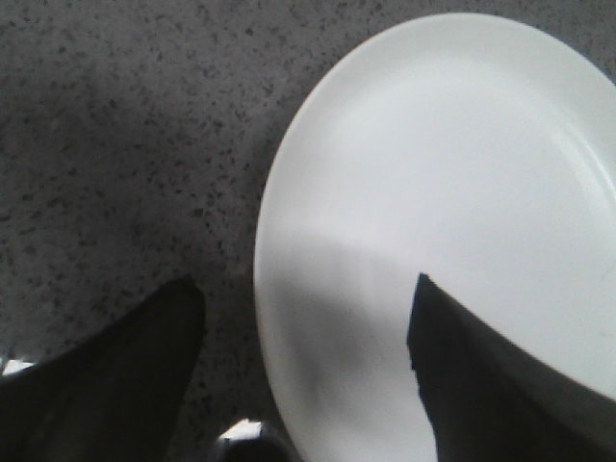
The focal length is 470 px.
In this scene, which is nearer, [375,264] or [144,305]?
[144,305]

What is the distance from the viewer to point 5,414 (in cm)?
6.4

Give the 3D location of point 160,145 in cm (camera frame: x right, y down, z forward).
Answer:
(-4.8, -2.1, 15.3)

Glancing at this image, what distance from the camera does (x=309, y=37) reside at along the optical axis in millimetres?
178

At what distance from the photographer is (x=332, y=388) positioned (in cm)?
15.4

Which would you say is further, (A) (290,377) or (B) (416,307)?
(A) (290,377)

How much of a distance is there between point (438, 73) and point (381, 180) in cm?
4.8

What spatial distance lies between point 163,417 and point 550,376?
76 mm

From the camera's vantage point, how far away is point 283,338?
0.471 ft

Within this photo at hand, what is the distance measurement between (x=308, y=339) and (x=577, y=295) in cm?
11.9

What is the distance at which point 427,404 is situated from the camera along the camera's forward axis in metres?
0.108

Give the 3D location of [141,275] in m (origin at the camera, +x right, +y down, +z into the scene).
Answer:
(-0.051, 0.020, 0.145)

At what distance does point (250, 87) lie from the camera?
0.547ft

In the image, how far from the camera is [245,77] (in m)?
0.167

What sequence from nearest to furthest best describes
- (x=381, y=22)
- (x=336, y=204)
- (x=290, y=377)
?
(x=290, y=377), (x=336, y=204), (x=381, y=22)

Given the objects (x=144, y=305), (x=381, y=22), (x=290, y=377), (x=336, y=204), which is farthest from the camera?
(x=381, y=22)

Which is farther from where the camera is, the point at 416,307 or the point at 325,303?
the point at 325,303

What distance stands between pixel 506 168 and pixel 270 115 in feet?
0.325

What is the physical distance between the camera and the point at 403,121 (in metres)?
0.178

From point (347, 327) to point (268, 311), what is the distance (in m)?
0.037

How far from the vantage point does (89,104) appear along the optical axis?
148mm

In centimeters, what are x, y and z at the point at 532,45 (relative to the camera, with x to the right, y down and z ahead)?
(8.9, -6.5, 18.9)

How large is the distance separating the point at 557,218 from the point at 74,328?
7.27 inches
